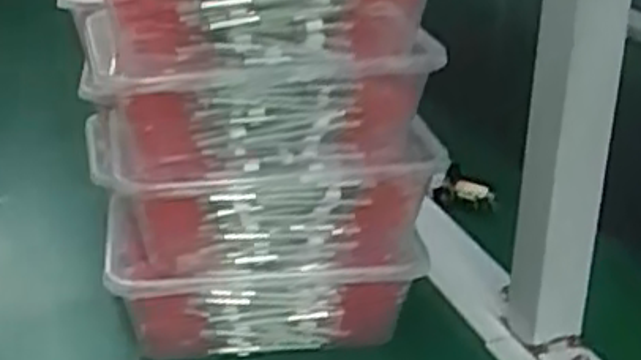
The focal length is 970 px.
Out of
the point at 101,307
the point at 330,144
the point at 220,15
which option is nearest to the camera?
the point at 220,15

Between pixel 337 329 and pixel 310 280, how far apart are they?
0.041m

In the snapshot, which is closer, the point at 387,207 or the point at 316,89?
the point at 316,89

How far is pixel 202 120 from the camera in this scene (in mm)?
459

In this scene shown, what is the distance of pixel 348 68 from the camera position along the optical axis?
453mm

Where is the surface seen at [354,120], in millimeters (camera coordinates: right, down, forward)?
(17, -29, 478)

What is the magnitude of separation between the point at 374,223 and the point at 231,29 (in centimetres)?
13.3

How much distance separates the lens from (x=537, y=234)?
50.7cm

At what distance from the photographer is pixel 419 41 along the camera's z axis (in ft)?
1.534

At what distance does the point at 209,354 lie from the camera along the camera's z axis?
514 mm

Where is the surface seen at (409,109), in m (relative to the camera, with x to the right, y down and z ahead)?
(0.044, -0.035, 0.482)

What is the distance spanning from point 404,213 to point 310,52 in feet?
0.358

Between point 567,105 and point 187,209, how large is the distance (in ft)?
0.626

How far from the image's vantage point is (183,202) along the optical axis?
46.5 cm

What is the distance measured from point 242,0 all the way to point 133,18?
58 mm

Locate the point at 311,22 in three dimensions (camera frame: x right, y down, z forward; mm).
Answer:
(-4, -71, 442)

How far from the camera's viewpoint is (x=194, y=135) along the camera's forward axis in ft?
1.547

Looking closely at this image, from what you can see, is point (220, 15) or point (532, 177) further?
point (532, 177)

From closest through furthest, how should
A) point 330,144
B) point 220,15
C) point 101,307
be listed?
point 220,15 → point 330,144 → point 101,307

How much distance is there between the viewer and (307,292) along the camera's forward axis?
0.498m

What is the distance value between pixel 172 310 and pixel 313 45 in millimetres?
154

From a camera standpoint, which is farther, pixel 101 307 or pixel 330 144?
pixel 101 307

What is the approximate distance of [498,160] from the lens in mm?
737
